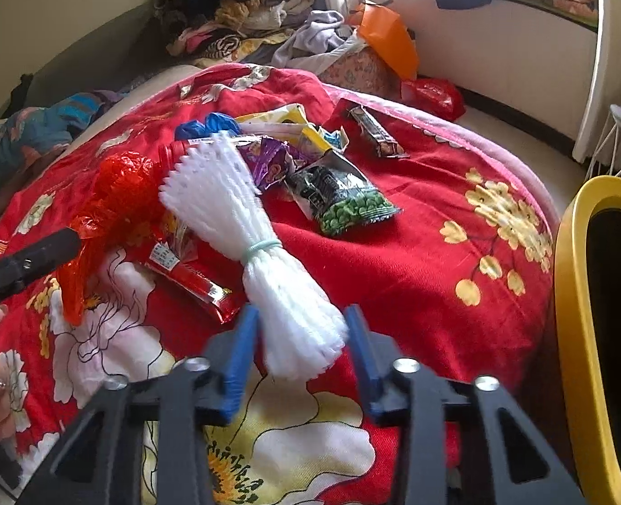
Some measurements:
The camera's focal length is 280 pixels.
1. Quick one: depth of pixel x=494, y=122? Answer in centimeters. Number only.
103.4
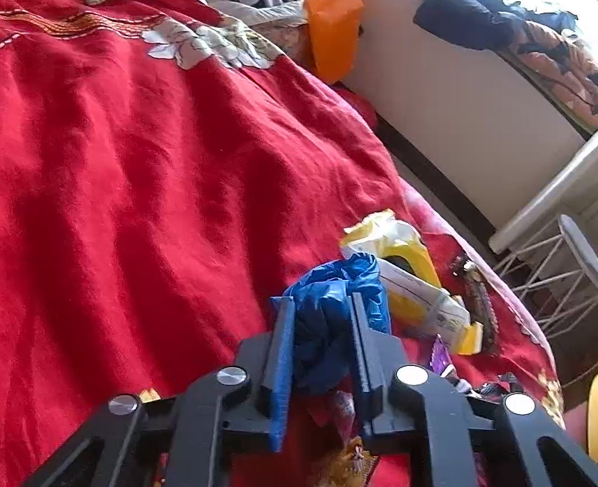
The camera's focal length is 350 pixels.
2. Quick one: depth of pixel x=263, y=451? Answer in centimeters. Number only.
6.7
